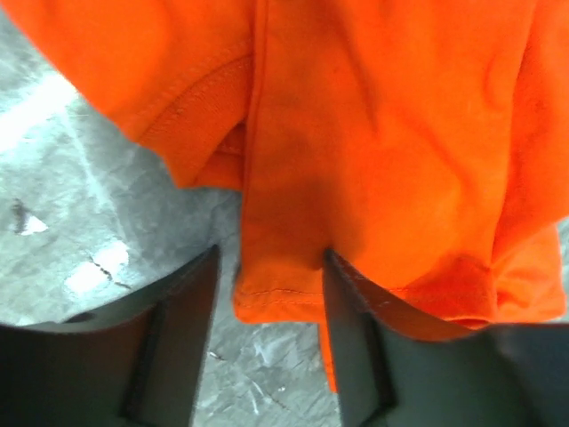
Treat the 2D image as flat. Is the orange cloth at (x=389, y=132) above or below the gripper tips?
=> above
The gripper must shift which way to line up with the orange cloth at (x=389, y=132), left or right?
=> right
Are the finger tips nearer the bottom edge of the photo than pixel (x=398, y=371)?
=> no
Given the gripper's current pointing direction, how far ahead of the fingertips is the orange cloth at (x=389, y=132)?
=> 34 mm
